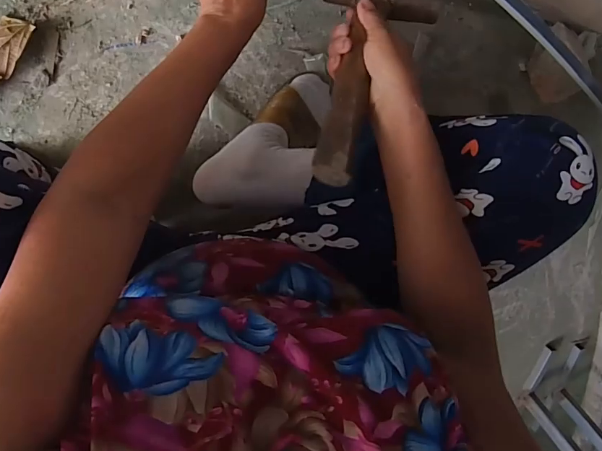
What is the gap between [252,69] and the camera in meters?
0.565

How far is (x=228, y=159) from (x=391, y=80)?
23.3 centimetres

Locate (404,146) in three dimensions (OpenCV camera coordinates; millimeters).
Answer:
(87, -62, 357)

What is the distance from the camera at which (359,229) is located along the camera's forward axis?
422 millimetres

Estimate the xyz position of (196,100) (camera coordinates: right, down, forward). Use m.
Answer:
(-0.085, -0.106, 0.358)

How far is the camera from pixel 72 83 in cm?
49.3

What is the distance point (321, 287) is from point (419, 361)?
0.124 m

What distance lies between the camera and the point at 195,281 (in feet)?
1.066

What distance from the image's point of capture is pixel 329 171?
0.340 m

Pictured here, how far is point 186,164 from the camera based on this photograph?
1.926 ft

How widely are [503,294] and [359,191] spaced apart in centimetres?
57.5

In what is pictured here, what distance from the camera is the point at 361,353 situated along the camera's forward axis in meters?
0.245

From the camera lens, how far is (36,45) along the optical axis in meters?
0.455

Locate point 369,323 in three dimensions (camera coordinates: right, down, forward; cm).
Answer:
(4.4, 5.9, 27.1)

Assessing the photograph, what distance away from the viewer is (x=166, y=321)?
233mm

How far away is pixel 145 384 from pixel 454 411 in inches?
6.52

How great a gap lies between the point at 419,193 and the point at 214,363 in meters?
0.217

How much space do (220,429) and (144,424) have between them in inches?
1.38
